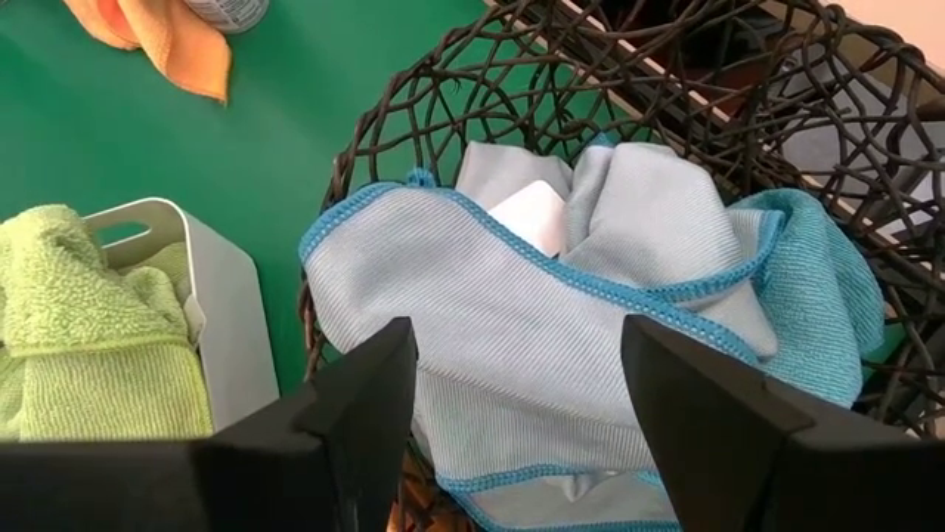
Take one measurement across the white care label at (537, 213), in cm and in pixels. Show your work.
True span ≈ 2.9 cm
Edges: (513, 195), (564, 233)
Span in pixels = √((564 - 513)² + (233 - 195)²) = 64 px
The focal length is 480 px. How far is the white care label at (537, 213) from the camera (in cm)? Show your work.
Distance = focal length · true span / span in pixels = 480 · 2.9 / 64 = 21.8 cm
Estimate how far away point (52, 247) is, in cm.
22.0
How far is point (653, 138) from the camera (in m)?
0.33
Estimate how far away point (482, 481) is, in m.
0.19
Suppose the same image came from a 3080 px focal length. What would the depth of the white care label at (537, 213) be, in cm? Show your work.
Distance = focal length · true span / span in pixels = 3080 · 2.9 / 64 = 139.6 cm
